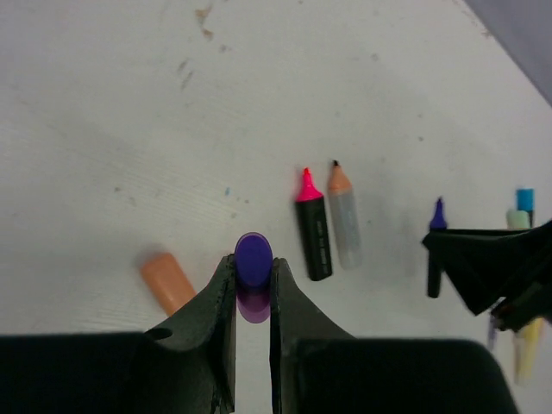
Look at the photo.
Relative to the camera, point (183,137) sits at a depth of 24.0 cm.
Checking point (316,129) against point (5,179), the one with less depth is point (5,179).
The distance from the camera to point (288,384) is 5.0 cm.
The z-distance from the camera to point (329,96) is 31.1 cm.
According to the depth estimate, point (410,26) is 37.2 cm from the camera.
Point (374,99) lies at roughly 34.4 cm from the camera.
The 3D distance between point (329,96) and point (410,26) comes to 15.4 cm.
